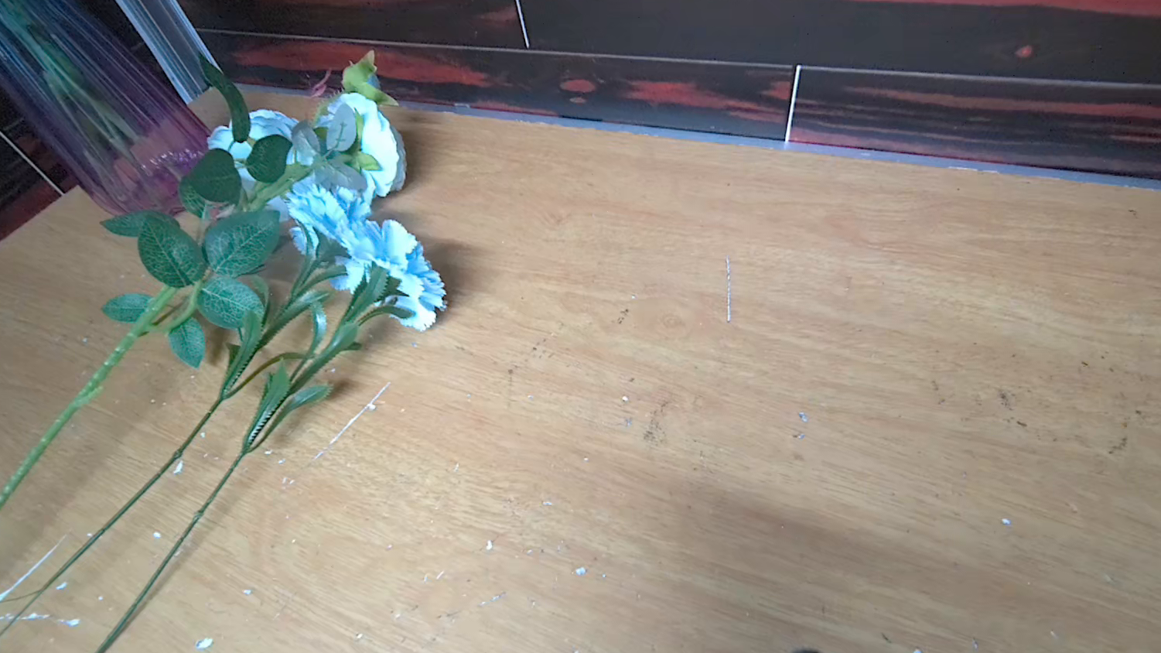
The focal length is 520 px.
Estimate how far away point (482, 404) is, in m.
0.299
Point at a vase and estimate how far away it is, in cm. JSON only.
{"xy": [110, 118], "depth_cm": 40.3}
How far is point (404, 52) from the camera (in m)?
0.498
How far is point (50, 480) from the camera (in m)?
0.308
